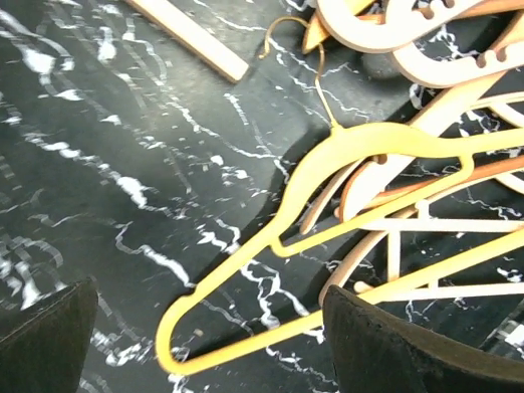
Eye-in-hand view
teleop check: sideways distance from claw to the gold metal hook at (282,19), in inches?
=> Right: 2.0 in
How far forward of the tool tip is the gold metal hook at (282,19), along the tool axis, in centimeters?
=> About 22.0 cm
